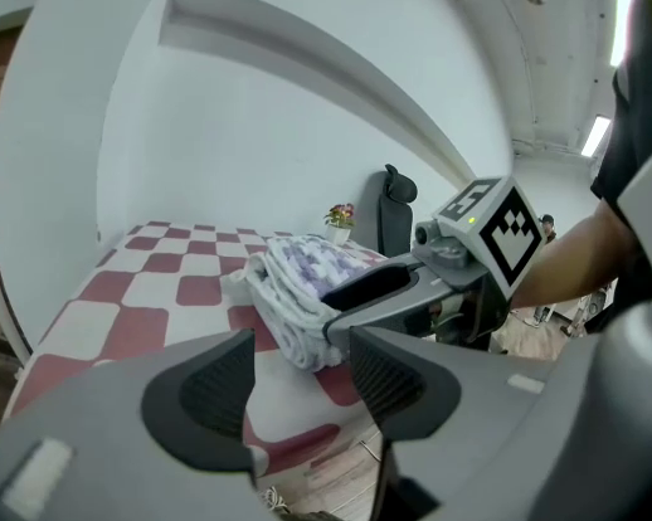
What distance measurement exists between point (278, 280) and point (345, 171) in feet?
2.46

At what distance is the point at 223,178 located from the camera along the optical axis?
539mm

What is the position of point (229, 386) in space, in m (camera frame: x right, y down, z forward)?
(-0.041, 0.058, 0.071)

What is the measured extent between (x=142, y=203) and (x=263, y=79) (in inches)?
23.27

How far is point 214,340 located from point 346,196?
88.4 centimetres

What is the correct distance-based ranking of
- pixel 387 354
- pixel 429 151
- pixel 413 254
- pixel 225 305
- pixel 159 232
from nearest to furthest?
pixel 387 354, pixel 413 254, pixel 225 305, pixel 159 232, pixel 429 151

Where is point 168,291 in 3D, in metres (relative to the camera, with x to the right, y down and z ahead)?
(-0.221, 0.051, 0.218)

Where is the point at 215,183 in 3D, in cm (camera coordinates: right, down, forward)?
(-36.5, -25.3, 53.1)

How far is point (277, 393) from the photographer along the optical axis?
154 millimetres

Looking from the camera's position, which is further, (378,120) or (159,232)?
(378,120)

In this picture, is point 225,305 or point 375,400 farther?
point 225,305

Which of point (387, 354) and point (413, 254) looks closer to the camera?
point (387, 354)

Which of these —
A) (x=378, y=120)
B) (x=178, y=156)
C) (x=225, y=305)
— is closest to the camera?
(x=225, y=305)

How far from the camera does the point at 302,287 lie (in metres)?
0.21

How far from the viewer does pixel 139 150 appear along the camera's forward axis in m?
0.34

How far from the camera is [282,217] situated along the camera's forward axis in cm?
72.5

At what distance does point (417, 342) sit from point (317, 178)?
2.547ft

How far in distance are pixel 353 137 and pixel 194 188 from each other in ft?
2.32

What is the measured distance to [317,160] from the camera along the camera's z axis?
28.20 inches

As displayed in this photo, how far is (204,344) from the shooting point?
70mm

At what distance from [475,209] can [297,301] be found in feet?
0.59

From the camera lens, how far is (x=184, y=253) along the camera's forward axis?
1.085ft

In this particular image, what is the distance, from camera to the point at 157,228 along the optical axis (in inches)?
15.63
